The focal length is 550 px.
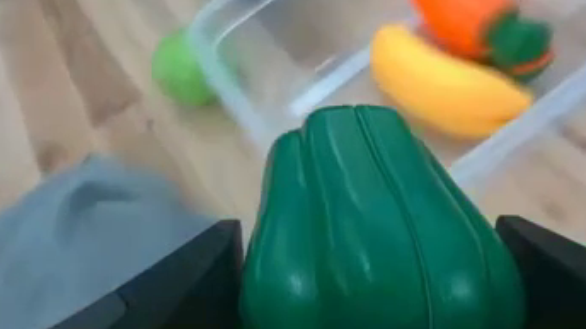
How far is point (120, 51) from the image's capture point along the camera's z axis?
40.6 cm

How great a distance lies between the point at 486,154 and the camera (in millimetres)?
202

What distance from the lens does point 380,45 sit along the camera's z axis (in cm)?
29.6

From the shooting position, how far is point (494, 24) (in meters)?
0.27

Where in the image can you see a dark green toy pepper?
(377,280)

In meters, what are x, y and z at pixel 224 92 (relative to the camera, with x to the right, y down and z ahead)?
(-0.032, -0.034, 0.262)

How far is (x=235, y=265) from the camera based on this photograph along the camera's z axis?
0.10 metres

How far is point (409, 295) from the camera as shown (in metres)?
0.08

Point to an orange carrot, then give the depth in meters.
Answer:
(472, 14), 0.273 meters

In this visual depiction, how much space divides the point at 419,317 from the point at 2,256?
0.28m

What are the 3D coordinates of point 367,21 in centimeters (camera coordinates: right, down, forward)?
(4.7, -9.0, 34.5)

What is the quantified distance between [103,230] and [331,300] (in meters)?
0.21

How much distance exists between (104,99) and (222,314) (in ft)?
1.06

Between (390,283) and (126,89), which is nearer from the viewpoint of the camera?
(390,283)

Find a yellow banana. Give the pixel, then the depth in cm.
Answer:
(445, 86), 26.1 cm

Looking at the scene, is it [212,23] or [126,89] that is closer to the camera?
[212,23]

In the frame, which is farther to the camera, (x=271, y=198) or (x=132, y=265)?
(x=132, y=265)

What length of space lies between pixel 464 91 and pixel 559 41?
0.270 ft

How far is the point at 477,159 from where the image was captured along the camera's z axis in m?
0.20

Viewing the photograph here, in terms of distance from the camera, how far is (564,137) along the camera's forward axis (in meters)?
0.27
